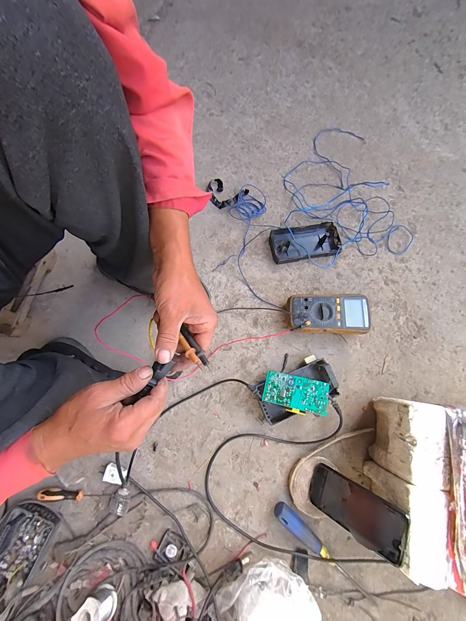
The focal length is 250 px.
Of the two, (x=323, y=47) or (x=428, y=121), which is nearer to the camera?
(x=428, y=121)

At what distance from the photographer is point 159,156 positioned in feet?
0.93

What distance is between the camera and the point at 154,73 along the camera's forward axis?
0.26m

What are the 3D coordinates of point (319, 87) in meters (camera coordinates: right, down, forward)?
(0.285, -0.736, 0.823)

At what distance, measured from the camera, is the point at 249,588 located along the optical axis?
465 mm

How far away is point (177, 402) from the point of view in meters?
0.57

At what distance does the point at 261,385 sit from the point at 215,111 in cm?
80.8

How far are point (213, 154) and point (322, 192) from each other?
0.33 meters

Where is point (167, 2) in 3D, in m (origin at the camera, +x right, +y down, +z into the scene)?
(-0.227, -1.073, 0.870)

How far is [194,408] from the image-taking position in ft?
1.85

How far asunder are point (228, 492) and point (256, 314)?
1.282ft

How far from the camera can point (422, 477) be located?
41.0 centimetres

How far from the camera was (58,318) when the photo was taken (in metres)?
0.60

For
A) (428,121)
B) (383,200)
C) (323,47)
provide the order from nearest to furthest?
(383,200)
(428,121)
(323,47)

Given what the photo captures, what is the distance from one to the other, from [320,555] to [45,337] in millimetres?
740

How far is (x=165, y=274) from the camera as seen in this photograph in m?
0.29

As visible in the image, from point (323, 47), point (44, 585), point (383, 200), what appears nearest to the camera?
point (44, 585)

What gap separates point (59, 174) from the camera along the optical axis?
0.21 m

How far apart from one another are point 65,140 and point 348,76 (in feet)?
3.56

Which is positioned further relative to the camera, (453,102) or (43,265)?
(453,102)

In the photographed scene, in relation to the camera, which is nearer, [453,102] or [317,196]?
[317,196]

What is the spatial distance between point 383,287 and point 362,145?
1.503ft

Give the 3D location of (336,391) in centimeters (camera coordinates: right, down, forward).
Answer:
(22.7, 17.8, 54.6)
